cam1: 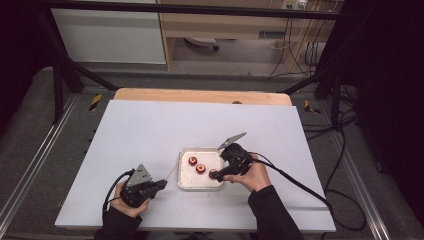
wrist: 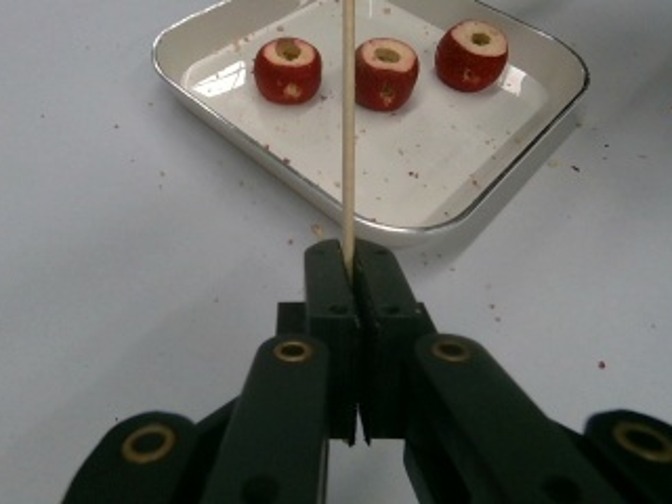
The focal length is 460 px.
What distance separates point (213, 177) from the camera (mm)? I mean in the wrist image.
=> 174 mm
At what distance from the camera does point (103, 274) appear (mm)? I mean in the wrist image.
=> 145 mm
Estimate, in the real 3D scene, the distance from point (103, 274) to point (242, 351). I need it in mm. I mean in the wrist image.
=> 54 mm
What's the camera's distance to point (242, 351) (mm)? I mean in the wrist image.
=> 137 mm
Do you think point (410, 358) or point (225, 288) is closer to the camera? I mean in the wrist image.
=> point (410, 358)
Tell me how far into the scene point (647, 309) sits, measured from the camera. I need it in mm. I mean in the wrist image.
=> 164 mm
